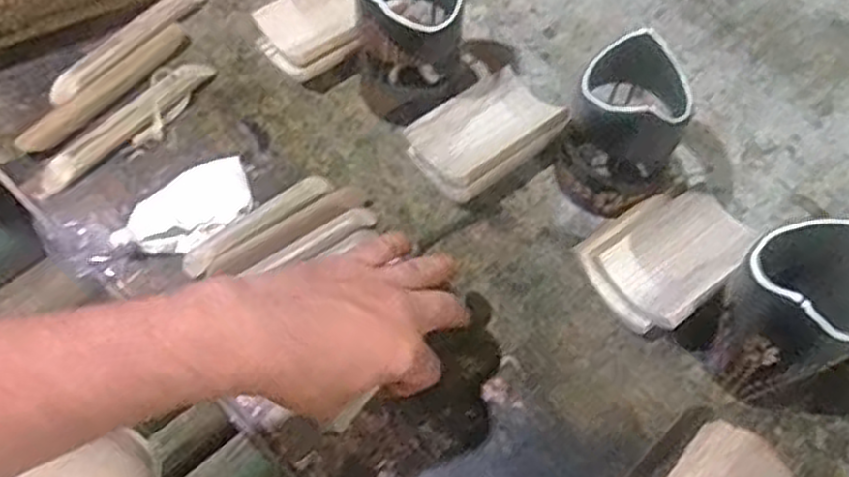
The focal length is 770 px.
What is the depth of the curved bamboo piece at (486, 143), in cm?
61.4
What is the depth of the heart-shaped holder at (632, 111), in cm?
57.4
